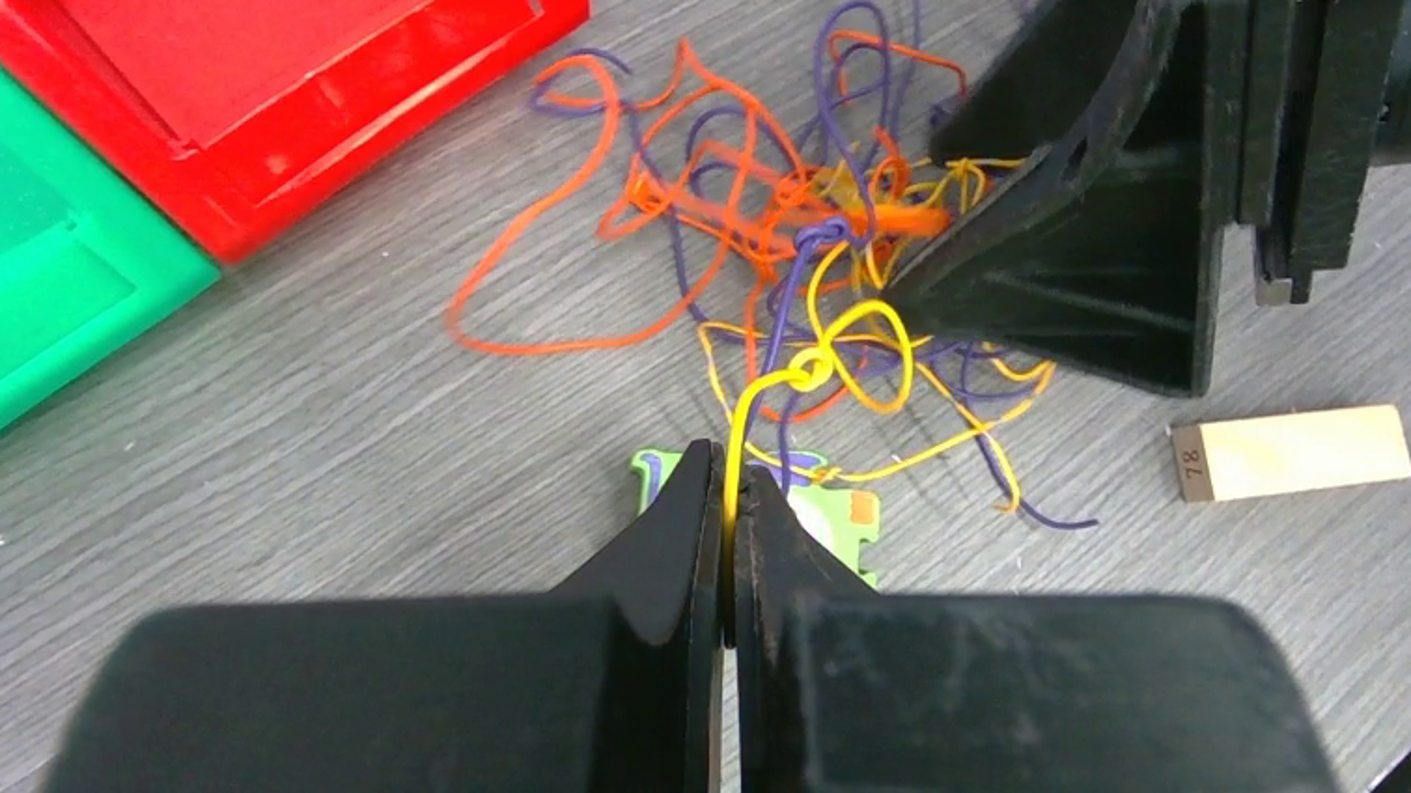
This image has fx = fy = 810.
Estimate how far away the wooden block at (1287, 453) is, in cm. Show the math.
Real size ≈ 7.8 cm
Edge pixels: (1177, 466), (1405, 440)
Size in the image = sqrt((1405 - 1177)^2 + (466 - 440)^2) = 229 px
Distance from the camera = focal length * real size / size in the image = 810 * 7.8 / 229 = 27.6 cm
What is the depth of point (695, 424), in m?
0.239
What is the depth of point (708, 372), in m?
0.242
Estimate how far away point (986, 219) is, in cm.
18.5
